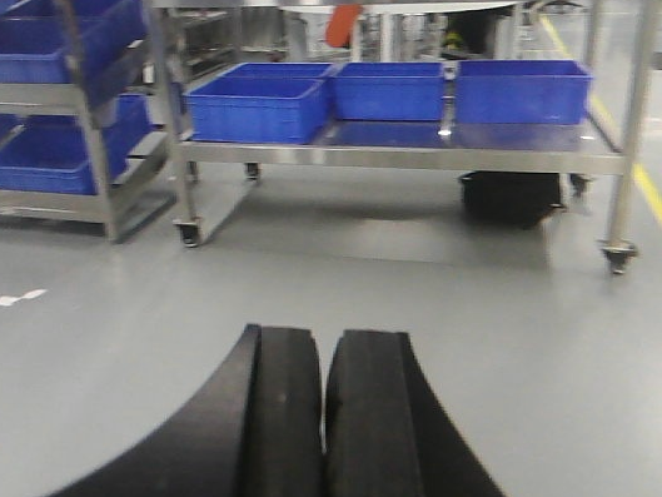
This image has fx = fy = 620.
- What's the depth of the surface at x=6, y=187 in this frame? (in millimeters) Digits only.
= 2258
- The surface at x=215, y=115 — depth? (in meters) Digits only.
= 2.06
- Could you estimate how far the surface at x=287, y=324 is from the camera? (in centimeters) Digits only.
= 175
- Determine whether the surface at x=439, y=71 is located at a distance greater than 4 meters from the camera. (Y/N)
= N
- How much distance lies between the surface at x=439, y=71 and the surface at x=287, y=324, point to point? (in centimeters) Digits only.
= 117
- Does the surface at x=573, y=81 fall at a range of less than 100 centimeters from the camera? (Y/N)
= N
